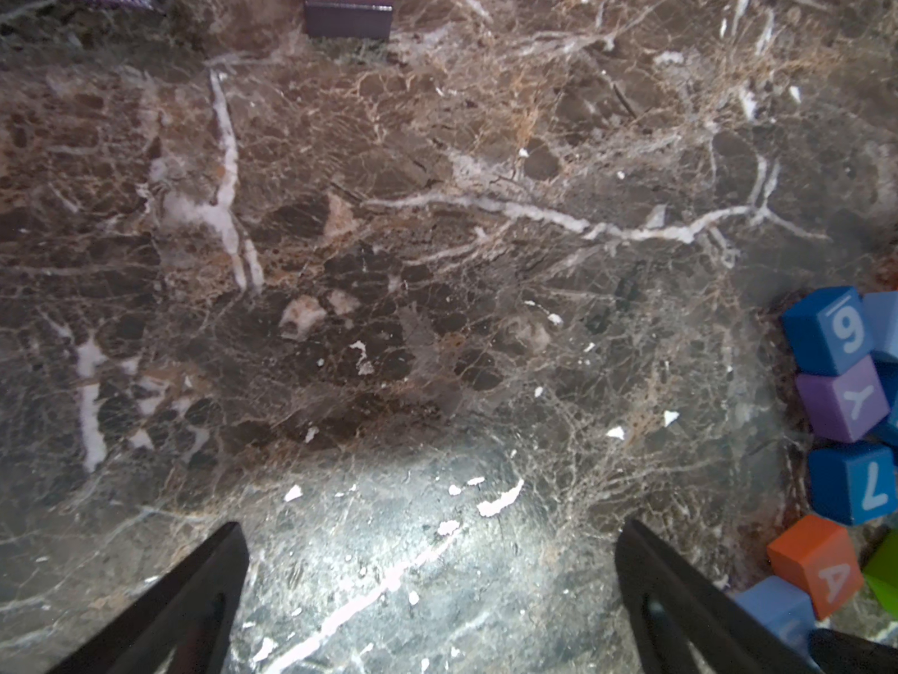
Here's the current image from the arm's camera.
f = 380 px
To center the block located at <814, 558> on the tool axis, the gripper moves 17.1 centimeters right and 7.2 centimeters down.
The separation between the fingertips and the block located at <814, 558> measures 19.0 centimeters.
